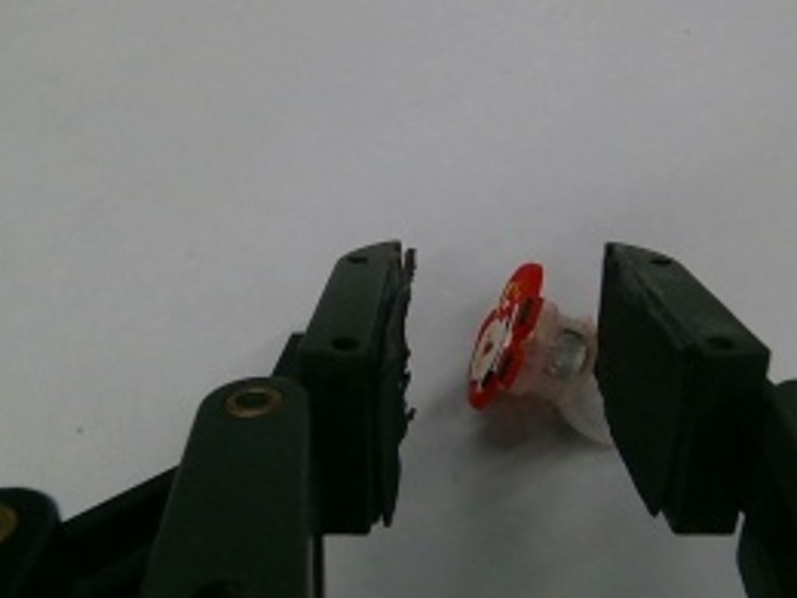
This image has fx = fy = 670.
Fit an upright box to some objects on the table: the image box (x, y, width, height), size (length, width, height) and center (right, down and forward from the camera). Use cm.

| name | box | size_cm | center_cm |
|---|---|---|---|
| red and clear plastic toy | [469, 264, 144, 181] | [2.5, 2.0, 1.8] | [2.5, 0.9, 10.9] |

